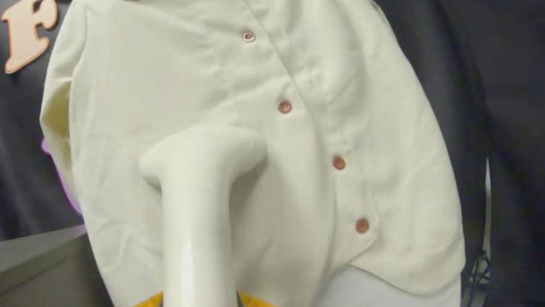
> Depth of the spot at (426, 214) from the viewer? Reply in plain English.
Roughly 28.4 cm.
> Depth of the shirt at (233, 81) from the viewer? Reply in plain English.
Close to 28.8 cm.
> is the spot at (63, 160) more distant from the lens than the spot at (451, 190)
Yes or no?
No.
